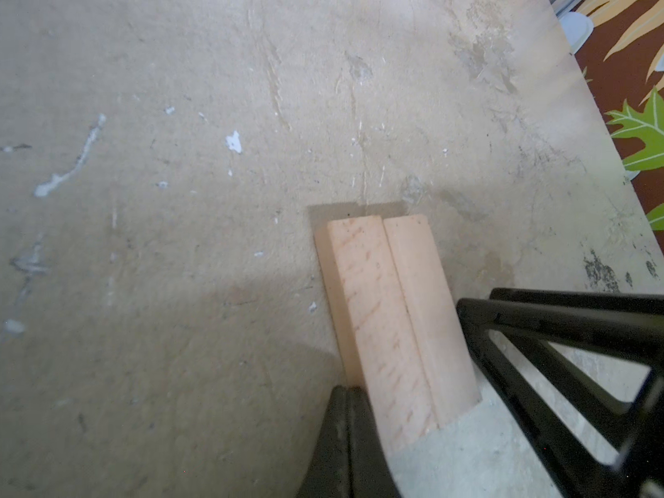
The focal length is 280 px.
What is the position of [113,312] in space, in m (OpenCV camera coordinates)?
(-0.061, 0.017, 0.082)

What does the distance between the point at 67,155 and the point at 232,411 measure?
87mm

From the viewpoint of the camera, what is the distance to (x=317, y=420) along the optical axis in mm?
96

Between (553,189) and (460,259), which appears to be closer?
(460,259)

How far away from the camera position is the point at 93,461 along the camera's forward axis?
0.073m

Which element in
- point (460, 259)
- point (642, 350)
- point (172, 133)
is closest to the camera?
point (642, 350)

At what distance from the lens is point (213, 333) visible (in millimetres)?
91

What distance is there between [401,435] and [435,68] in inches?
7.84

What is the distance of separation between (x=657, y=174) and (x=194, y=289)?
516 millimetres

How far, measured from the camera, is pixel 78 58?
0.095 m

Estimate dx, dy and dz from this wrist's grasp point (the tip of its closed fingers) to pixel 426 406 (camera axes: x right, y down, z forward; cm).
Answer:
(2.9, 0.2, 0.2)

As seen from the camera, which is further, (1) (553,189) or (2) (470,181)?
(1) (553,189)

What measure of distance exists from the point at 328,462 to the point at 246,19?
0.161m

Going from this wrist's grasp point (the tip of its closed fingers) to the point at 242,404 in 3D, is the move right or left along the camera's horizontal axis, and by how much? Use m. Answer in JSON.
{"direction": "left", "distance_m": 0.032}

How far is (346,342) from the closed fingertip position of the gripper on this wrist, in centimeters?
1.9

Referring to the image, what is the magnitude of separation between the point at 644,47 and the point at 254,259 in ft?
1.737

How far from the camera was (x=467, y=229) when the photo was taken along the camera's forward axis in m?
0.154

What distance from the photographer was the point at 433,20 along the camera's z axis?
199 millimetres

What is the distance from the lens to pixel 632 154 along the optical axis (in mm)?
345

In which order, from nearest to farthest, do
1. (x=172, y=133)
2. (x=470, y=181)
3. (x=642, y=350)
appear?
(x=642, y=350)
(x=172, y=133)
(x=470, y=181)

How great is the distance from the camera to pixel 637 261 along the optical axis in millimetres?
243

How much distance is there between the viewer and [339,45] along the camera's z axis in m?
0.149

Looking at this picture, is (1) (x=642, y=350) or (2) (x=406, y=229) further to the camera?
(2) (x=406, y=229)

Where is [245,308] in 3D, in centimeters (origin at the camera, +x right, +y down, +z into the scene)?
(-2.9, 1.9, 9.6)

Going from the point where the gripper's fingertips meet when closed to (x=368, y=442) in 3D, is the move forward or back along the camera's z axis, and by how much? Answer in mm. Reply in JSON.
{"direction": "back", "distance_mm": 25}

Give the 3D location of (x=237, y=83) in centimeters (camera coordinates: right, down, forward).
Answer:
(-3.9, -6.5, 11.8)

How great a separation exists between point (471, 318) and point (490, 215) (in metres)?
0.080
